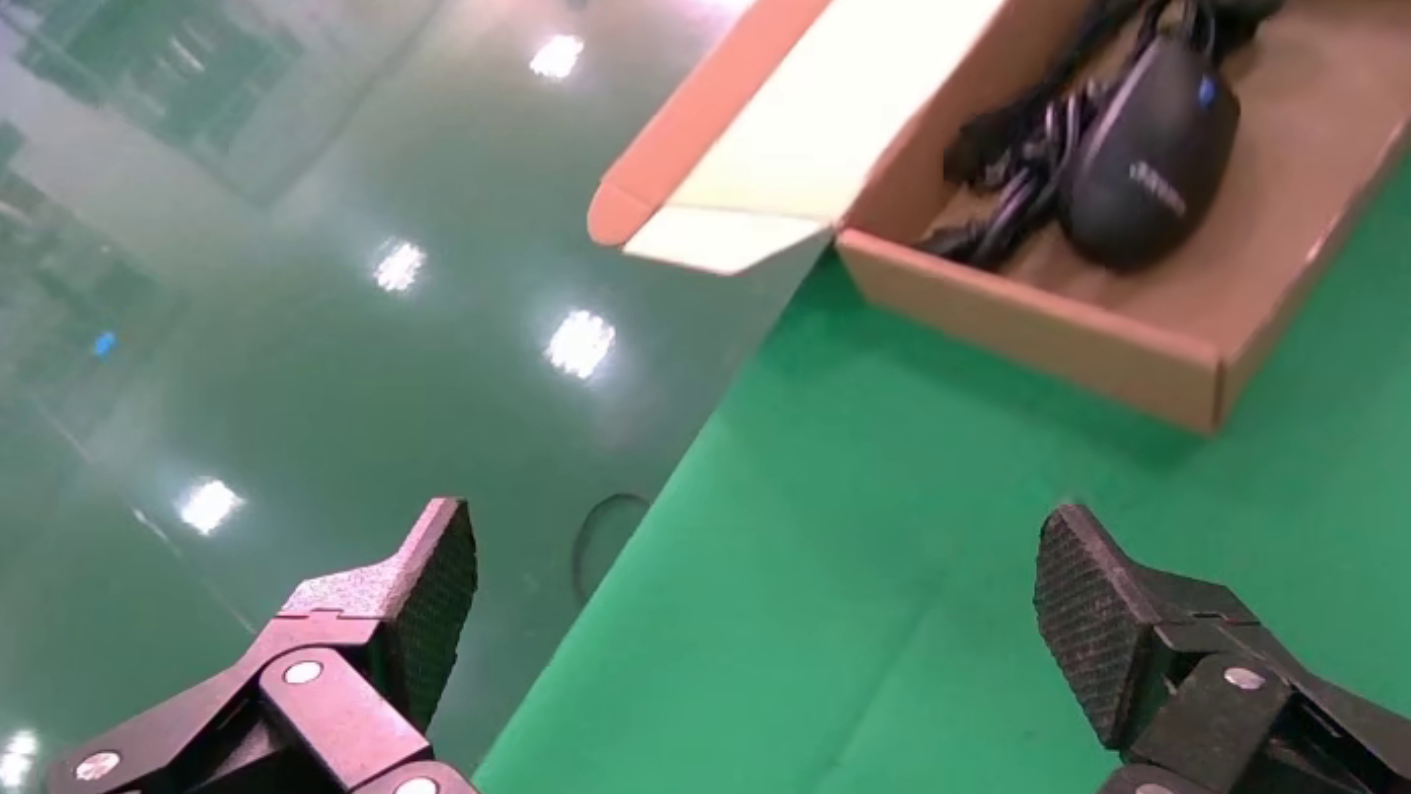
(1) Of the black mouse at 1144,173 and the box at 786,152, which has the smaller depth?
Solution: That's the black mouse.
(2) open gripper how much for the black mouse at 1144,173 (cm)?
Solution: I'd put it at 6.1 cm.
